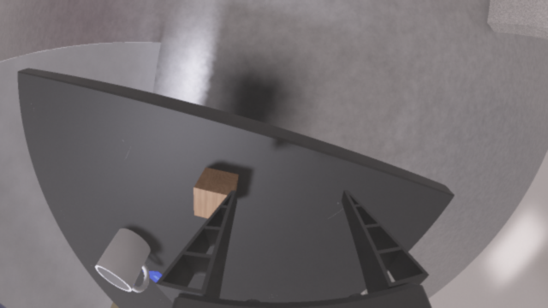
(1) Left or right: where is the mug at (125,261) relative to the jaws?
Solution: Left
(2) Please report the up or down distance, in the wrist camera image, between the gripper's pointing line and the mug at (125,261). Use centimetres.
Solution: Down 14.5cm
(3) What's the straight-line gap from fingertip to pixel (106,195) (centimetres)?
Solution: About 26.9cm
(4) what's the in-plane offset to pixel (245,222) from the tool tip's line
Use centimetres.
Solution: Left 4.5cm and down 8.6cm
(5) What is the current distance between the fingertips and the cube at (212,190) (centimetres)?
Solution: About 7.0cm
